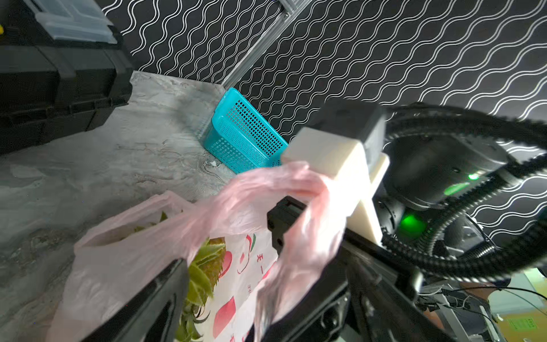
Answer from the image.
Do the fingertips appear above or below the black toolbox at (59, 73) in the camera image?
below
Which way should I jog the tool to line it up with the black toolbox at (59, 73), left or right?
left
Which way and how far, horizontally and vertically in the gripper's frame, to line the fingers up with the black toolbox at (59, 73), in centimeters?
left by 24.6 / up by 7.3
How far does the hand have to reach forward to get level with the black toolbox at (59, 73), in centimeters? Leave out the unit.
18.0
